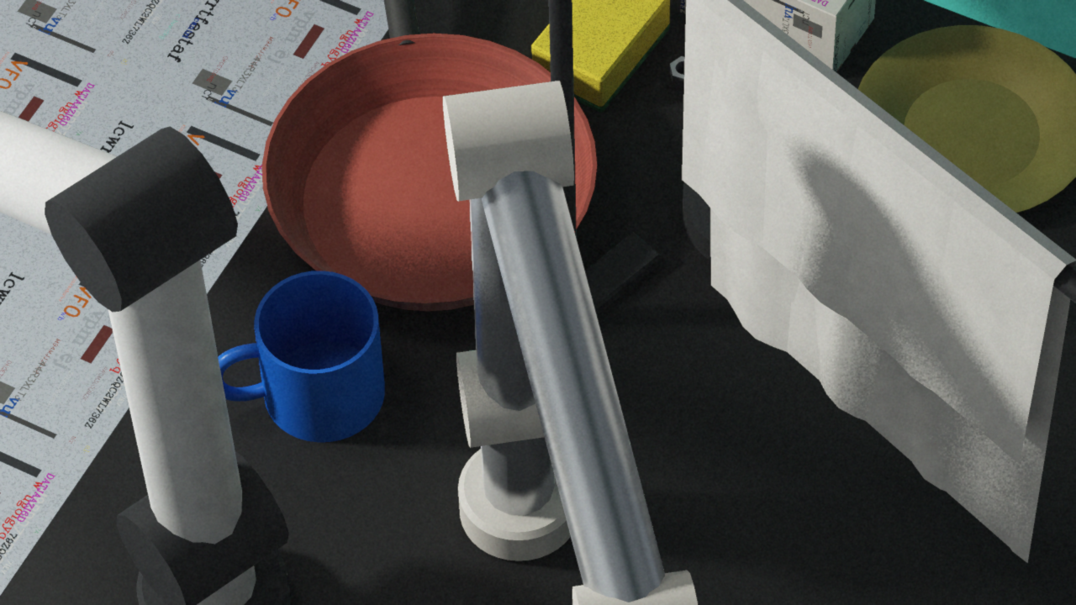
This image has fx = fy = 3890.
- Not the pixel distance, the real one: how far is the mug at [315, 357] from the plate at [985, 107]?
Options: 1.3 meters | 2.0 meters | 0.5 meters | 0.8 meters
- 0.5 meters
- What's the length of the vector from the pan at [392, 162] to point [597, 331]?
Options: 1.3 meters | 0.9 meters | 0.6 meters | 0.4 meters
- 0.6 meters
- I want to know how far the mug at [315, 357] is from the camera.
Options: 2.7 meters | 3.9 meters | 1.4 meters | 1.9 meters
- 2.7 meters
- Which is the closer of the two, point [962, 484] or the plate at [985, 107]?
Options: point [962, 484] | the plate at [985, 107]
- point [962, 484]
